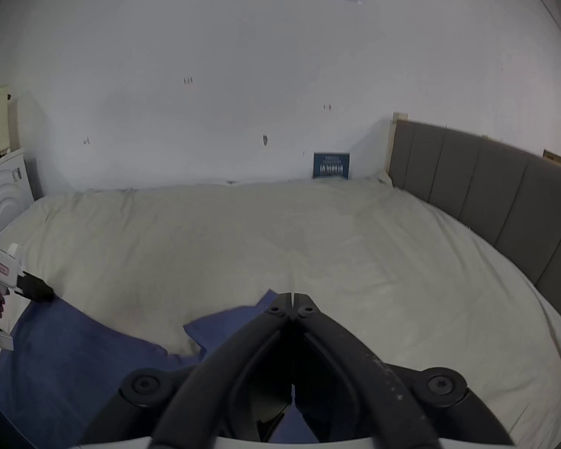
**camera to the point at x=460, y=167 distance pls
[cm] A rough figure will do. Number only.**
45

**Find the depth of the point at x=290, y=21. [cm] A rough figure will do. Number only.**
61

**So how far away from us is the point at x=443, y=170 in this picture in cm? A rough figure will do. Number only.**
53

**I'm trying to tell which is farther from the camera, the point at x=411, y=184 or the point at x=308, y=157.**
point at x=308, y=157

